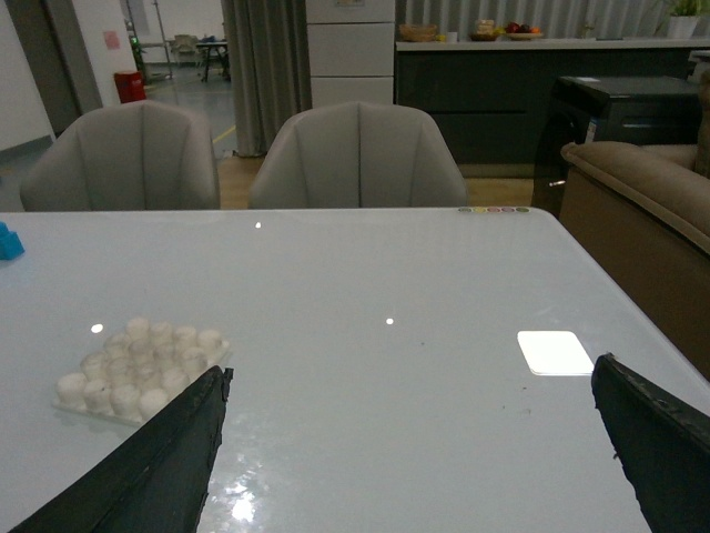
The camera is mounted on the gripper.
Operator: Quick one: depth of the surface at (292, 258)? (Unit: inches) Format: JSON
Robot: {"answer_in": 28.4}
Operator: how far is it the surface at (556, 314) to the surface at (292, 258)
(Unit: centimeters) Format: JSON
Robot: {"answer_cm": 40.2}
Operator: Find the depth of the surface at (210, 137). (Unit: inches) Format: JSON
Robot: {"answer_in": 38.6}
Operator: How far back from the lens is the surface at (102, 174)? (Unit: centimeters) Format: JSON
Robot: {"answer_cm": 102.1}
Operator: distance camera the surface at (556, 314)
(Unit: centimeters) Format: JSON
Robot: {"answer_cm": 57.7}
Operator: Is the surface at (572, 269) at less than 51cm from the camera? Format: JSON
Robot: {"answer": false}
